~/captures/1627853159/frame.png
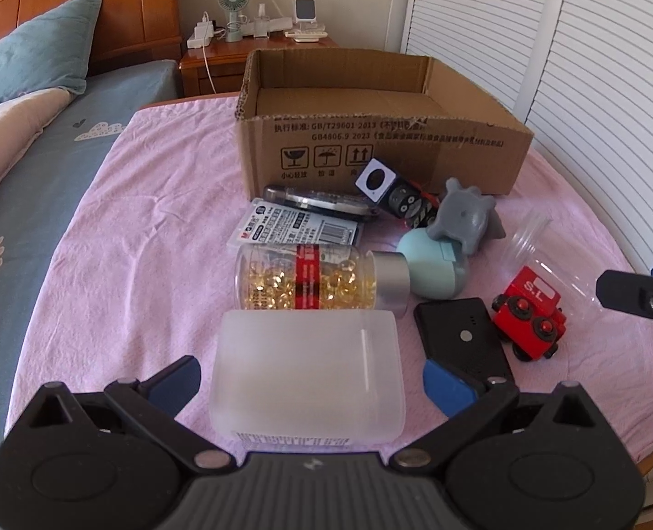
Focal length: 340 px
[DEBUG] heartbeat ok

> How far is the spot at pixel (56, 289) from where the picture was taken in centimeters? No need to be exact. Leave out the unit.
20
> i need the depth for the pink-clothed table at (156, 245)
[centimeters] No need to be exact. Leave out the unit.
23
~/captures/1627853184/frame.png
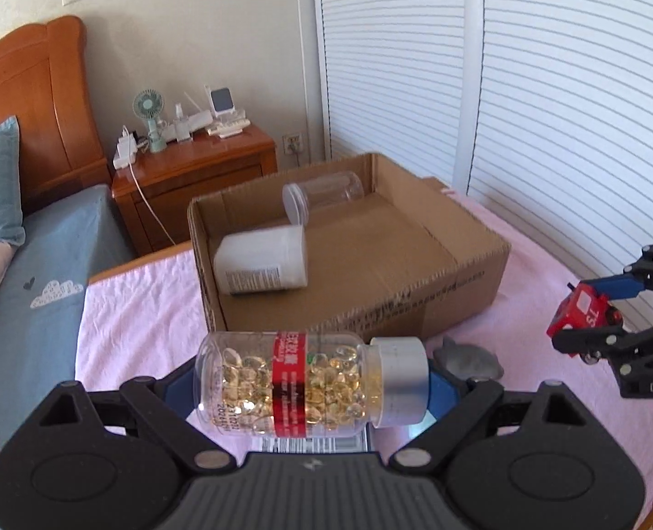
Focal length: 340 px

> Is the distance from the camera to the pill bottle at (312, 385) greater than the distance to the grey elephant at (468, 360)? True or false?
False.
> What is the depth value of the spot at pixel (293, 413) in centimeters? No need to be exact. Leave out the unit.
11
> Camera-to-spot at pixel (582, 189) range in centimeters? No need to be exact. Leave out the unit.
45
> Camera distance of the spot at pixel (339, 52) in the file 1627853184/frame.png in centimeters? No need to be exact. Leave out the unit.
103
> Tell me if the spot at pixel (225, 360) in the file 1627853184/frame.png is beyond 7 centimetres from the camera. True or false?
True.
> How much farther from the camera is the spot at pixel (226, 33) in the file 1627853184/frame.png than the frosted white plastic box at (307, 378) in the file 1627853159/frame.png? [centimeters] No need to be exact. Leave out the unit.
85
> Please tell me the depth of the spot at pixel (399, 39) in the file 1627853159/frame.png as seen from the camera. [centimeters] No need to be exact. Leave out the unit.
115
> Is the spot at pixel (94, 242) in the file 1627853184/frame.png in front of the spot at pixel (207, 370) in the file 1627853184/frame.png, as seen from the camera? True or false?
False.
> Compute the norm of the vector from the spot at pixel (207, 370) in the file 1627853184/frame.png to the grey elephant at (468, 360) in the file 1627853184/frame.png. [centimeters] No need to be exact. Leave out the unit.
18
